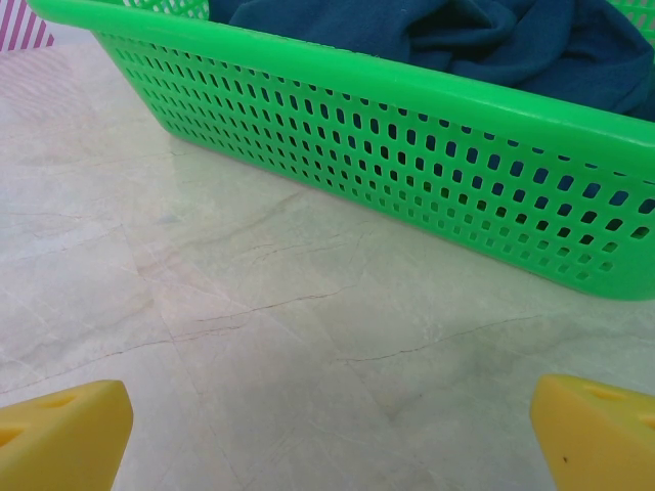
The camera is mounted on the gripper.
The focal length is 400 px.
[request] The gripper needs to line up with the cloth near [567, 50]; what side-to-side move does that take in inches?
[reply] right 5.8
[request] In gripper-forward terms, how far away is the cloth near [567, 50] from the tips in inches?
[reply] 8.1
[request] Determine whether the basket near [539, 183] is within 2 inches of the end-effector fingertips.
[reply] No
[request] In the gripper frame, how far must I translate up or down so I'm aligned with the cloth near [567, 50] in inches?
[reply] up 2.9
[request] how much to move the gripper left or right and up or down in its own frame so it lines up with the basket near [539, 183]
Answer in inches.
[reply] right 2.8 / up 1.3
